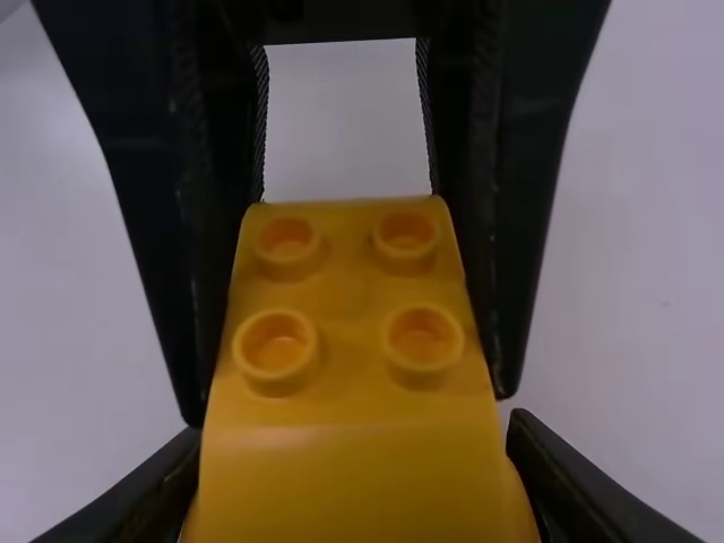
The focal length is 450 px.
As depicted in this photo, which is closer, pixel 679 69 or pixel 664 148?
pixel 664 148

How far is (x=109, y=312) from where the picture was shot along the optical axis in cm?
13.9

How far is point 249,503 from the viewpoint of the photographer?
0.052 meters

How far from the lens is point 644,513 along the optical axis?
56 millimetres

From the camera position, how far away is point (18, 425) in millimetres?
117

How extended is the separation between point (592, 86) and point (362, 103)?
100 millimetres

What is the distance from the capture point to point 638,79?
0.192m

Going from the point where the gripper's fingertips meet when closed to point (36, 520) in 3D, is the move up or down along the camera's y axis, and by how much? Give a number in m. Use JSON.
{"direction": "down", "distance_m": 0.023}

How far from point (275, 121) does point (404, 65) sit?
0.072m

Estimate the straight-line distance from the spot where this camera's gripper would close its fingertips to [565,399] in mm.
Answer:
51

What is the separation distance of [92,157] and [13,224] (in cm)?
4.3

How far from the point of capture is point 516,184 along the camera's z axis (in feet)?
0.170

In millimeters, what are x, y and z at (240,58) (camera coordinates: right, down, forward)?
(-24, -43, 87)

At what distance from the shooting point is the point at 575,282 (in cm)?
13.0

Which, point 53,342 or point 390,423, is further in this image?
point 53,342

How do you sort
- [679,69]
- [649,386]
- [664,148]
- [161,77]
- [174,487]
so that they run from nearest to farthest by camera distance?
[161,77]
[174,487]
[649,386]
[664,148]
[679,69]

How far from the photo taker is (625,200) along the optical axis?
148 millimetres

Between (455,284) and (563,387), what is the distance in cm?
6.2

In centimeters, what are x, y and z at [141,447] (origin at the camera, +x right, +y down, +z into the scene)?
(-5.6, 4.3, 11.2)

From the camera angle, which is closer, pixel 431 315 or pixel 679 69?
pixel 431 315

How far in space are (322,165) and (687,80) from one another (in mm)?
161

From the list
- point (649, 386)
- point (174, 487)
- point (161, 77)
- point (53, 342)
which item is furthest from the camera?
point (53, 342)

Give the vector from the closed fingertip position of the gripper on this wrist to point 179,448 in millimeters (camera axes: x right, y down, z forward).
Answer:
(-32, -5, -19)

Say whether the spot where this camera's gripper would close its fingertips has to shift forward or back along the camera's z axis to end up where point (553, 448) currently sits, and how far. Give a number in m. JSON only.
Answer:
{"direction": "back", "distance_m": 0.021}

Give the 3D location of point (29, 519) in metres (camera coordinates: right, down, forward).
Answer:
(-0.078, 0.057, 0.103)

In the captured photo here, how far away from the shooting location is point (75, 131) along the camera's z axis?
0.669ft

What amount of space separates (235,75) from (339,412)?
0.065 meters
